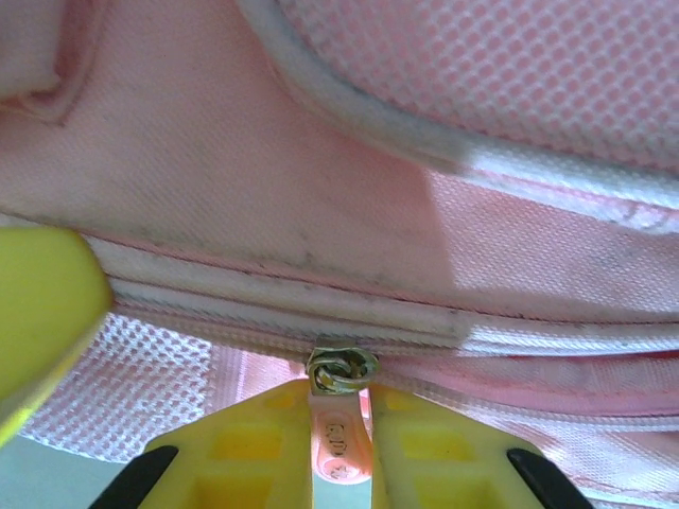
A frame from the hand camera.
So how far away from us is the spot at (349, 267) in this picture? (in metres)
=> The spot at (349, 267) sits about 0.08 m away.
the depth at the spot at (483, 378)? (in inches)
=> Looks like 3 in.
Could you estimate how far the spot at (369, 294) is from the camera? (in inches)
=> Looks like 3 in.
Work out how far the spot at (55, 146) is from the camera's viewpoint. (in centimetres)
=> 7 cm from the camera.
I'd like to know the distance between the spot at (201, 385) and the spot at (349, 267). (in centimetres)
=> The distance is about 4 cm.
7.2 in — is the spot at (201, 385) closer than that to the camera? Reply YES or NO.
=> YES.
